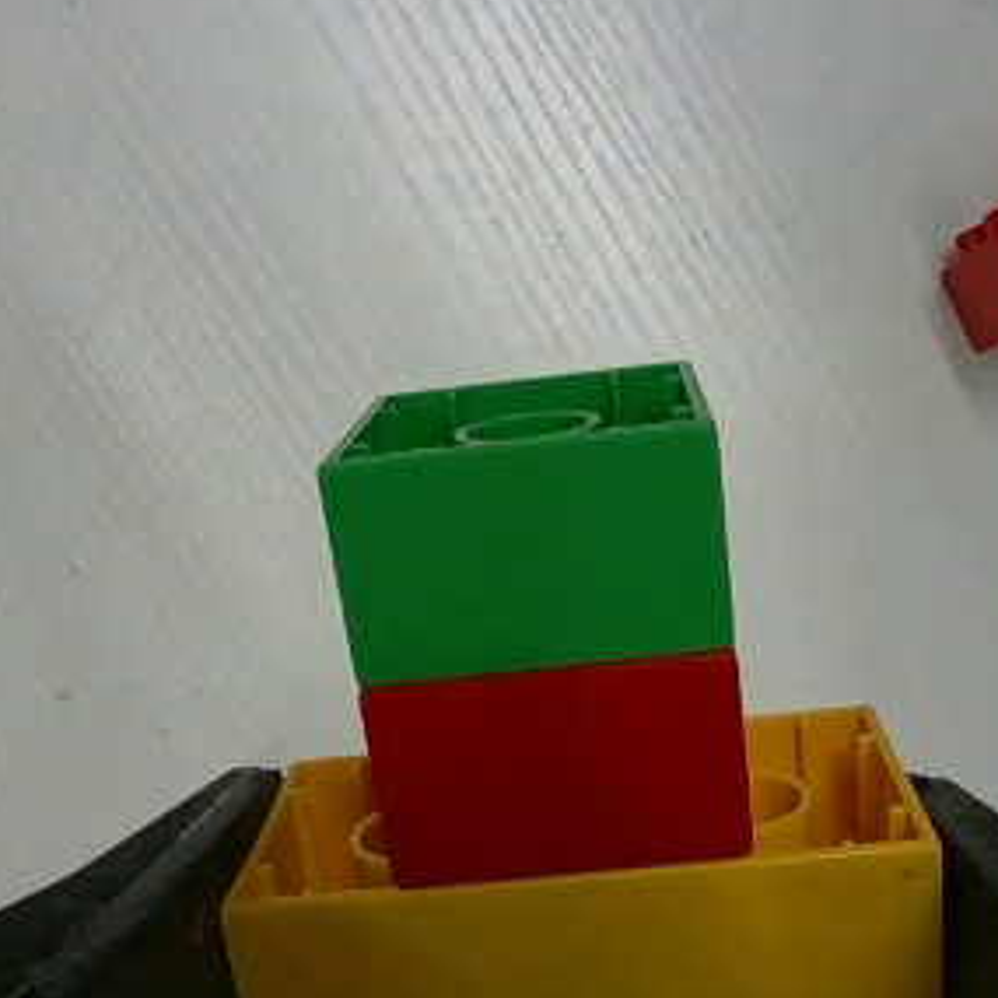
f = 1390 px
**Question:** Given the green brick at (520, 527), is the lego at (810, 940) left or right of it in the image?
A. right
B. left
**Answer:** A

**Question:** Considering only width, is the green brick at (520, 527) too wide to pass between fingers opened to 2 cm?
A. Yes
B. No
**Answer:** A

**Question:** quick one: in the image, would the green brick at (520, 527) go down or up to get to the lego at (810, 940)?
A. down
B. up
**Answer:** A

